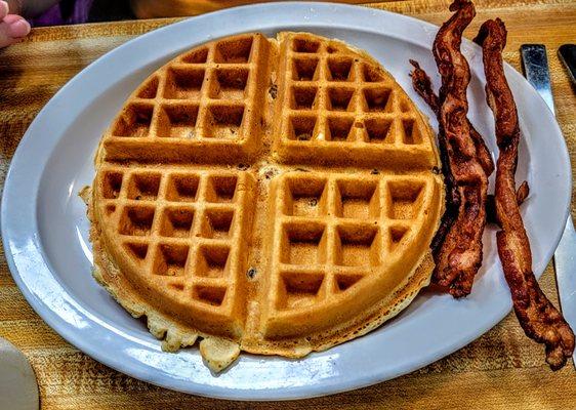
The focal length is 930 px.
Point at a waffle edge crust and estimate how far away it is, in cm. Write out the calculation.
Location: (266, 199)
Opposite edges: (91, 239), (436, 156)
Apparent size = sqrt((436 - 91)^2 + (239 - 156)^2) = 355 px
Actual size: about 19.1 cm
Depth = focal length * actual size / apparent size = 930 * 19.1 / 355 = 50.0 cm
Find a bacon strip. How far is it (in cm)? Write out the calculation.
Location: (509, 212)
Opposite edges: (482, 25), (552, 369)
Apparent size = sqrt((552 - 482)^2 + (369 - 25)^2) = 351 px
Actual size: about 17.4 cm
Depth = focal length * actual size / apparent size = 930 * 17.4 / 351 = 46.1 cm
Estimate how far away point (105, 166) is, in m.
0.52
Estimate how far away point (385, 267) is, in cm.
46.2
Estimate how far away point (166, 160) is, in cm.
52.8
